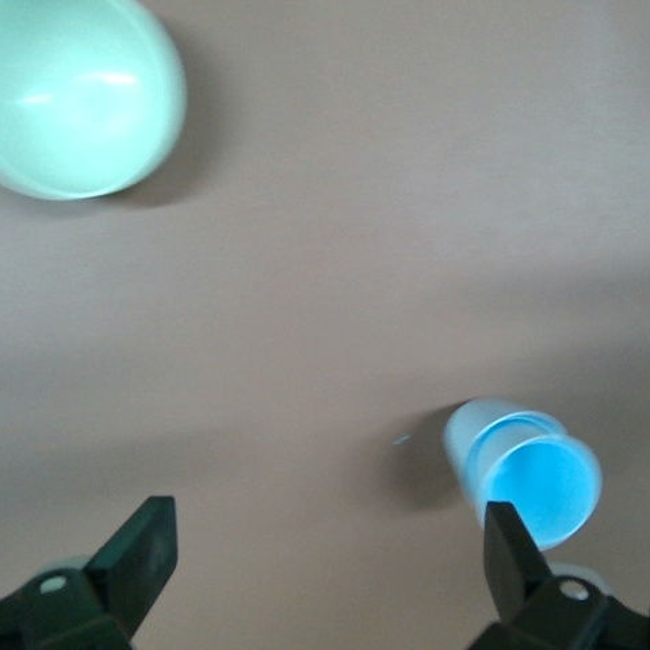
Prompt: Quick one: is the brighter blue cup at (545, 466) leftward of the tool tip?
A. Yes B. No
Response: B

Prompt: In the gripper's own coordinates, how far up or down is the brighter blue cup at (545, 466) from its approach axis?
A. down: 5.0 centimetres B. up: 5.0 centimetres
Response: A

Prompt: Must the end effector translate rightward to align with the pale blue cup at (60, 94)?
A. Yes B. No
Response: B

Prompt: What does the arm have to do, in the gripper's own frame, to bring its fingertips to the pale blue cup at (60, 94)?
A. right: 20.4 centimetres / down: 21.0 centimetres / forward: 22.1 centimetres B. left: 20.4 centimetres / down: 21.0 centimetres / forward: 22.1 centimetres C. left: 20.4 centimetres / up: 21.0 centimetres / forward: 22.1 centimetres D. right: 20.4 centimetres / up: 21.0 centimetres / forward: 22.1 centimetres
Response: C

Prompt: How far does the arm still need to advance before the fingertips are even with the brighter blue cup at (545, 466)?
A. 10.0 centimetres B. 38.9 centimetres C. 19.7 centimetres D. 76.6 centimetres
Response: C

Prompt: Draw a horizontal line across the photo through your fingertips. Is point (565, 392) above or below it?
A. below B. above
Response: B

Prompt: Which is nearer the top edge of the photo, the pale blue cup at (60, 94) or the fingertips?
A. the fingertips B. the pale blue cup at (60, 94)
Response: B

